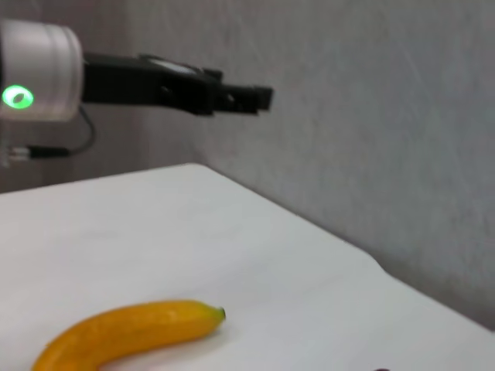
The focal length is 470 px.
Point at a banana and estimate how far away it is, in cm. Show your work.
Pixel: (128, 331)
Endpoints: (118, 308), (132, 354)
Size in the image = sqrt((132 - 118)^2 + (354 - 308)^2) = 48 px
Physical size ≈ 4.2 cm
Distance from the camera = focal length * physical size / size in the image = 470 * 4.2 / 48 = 41.1 cm
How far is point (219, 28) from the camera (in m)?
0.813
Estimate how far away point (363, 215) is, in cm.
66.6
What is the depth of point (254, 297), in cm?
53.2
